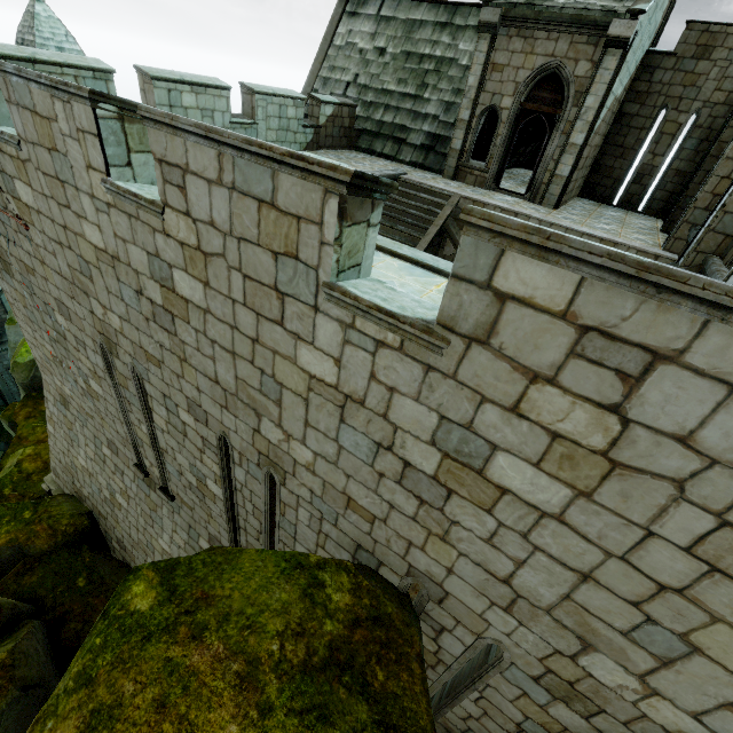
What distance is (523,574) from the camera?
3131mm

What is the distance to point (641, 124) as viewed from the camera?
13.9 meters

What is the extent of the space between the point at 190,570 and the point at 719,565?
3980 millimetres

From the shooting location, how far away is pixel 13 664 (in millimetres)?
7371

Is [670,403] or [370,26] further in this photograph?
[370,26]

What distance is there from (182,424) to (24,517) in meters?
9.26

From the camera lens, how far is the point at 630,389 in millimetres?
2047

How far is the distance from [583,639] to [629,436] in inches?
82.7

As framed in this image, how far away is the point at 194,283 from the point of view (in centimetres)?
405

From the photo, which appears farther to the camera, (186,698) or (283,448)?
(283,448)

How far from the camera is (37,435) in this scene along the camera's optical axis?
15594 mm

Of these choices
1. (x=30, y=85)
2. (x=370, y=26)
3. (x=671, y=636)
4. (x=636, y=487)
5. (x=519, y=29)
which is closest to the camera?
(x=636, y=487)

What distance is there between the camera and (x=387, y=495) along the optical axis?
12.3 feet

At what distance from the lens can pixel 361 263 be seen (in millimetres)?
3178

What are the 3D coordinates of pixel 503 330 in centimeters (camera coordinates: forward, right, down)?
(232, 87, -23)

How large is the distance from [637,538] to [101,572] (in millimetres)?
13142

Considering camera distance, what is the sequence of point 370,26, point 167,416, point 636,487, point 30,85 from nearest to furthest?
point 636,487 < point 30,85 < point 167,416 < point 370,26

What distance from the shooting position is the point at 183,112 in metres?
9.84

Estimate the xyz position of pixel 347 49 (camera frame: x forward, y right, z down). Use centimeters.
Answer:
(1656, -85, -1431)

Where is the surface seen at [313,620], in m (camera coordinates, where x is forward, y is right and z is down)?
(3.36, -0.49, 2.33)

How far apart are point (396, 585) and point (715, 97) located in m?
18.6

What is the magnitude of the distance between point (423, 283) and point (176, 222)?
339 cm

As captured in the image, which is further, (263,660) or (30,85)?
(30,85)
